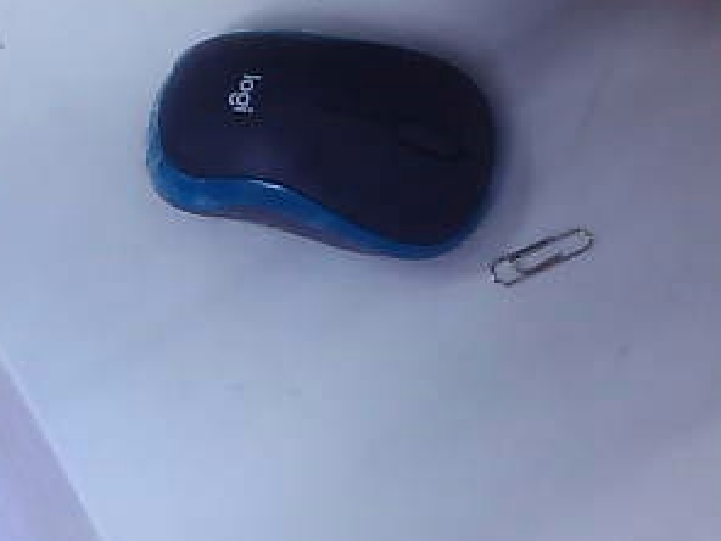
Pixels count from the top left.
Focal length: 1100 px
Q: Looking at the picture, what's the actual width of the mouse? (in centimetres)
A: The mouse is roughly 5.4 centimeters across.
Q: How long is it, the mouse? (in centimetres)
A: Judging from the image, the mouse is about 9.4 centimeters long.
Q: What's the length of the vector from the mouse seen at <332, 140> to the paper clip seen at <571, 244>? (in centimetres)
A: Measured point to point, the mouse seen at <332, 140> and the paper clip seen at <571, 244> are 7.3 centimeters apart.
